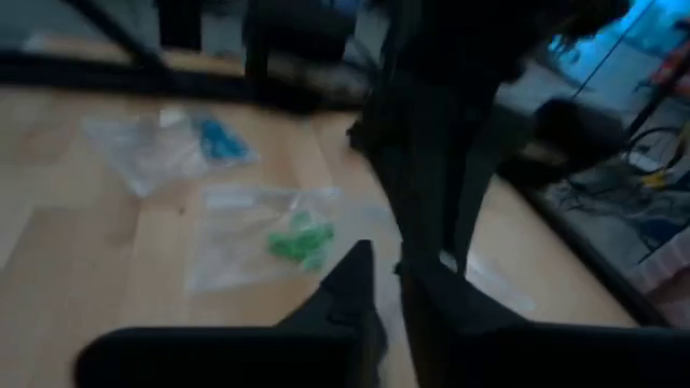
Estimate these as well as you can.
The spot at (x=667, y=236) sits 193 cm from the camera.
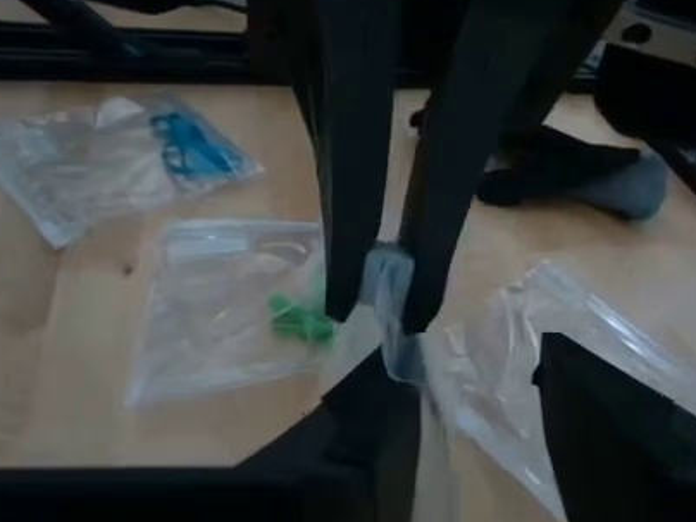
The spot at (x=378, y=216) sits 10 cm from the camera.
